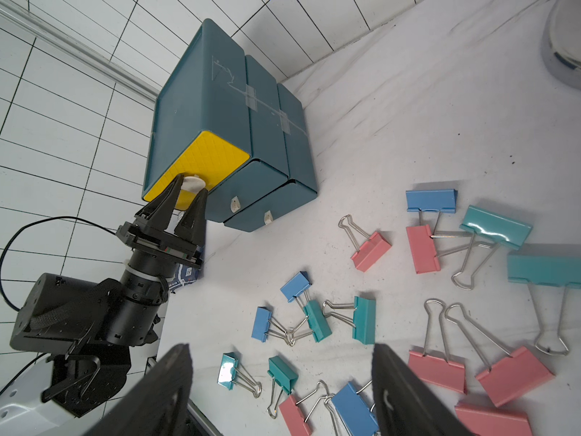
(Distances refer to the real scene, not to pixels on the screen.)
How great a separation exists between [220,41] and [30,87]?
21.03 inches

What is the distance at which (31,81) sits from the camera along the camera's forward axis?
53.8 cm

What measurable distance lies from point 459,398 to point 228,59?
473 millimetres

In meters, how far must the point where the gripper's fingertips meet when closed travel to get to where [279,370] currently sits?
0.33

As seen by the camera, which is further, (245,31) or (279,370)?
(245,31)

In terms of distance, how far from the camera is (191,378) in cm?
9.4

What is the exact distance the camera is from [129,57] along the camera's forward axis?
1.996 ft

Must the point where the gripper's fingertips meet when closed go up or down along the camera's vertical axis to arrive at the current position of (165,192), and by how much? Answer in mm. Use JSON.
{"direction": "up", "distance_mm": 81}

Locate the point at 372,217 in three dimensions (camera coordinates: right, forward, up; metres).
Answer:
(0.116, 0.352, 0.000)

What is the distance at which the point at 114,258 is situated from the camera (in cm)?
65.3

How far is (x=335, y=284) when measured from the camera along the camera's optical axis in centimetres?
36.6

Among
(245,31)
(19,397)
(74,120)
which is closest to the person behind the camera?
(19,397)

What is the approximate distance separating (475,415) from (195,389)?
1.703 ft

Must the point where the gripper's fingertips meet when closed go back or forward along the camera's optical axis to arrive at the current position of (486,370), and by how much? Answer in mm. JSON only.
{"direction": "forward", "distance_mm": 142}

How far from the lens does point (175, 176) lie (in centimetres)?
31.5

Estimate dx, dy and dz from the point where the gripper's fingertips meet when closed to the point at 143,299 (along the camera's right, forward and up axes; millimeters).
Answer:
(-163, 174, -35)

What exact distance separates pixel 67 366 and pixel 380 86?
52.2 centimetres

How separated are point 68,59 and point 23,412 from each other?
72.9cm

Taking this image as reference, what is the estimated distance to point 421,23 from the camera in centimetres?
37.4

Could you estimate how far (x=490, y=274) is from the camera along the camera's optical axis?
0.26 m

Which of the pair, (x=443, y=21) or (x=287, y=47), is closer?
(x=443, y=21)

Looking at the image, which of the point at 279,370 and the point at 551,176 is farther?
the point at 279,370

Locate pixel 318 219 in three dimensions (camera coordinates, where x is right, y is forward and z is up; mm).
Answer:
(45, 415, -2)

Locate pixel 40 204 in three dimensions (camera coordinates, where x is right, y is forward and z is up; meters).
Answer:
(-0.584, 0.542, 0.031)

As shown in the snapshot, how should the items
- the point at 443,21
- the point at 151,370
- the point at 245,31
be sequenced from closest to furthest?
the point at 151,370
the point at 443,21
the point at 245,31

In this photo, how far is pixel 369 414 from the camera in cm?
29.0

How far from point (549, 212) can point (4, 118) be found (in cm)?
92.9
